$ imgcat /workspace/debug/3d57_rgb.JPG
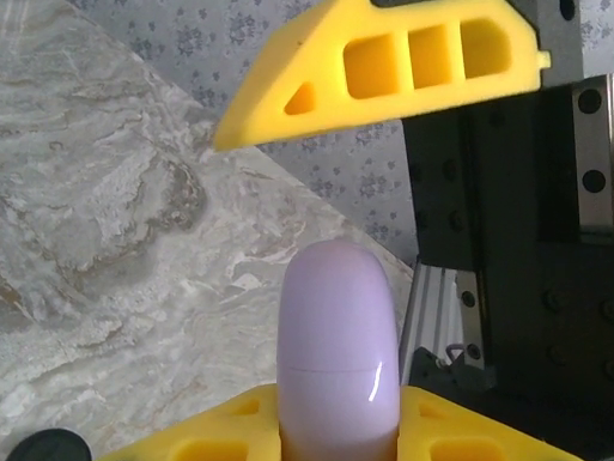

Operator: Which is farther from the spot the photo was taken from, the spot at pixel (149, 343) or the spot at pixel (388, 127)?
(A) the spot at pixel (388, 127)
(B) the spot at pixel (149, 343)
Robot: (A)
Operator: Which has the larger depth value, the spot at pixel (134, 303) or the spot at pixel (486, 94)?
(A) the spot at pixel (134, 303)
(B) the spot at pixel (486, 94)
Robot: (A)
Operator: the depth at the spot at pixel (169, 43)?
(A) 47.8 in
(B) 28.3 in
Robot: (B)
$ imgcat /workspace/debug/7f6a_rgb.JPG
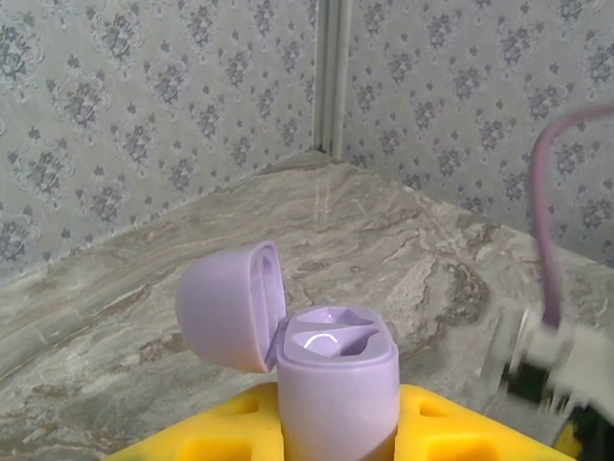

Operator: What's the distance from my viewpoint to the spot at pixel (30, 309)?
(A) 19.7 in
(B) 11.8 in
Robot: (A)
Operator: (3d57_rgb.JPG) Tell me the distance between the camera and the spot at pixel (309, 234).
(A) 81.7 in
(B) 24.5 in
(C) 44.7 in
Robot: (B)
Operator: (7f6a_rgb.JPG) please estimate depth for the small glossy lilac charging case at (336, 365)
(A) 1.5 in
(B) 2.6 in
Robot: (B)
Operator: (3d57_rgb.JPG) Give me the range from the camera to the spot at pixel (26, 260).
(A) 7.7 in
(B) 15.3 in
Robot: (B)
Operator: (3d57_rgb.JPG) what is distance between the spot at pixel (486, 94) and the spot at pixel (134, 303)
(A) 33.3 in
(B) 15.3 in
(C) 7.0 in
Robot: (B)
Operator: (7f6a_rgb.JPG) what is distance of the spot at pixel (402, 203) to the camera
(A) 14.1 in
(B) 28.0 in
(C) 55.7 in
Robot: (B)
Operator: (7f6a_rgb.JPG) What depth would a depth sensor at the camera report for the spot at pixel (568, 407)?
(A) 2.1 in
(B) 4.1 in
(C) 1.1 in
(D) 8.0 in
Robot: (D)
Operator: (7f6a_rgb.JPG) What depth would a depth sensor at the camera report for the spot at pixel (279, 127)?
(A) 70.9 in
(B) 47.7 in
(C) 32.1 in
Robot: (C)
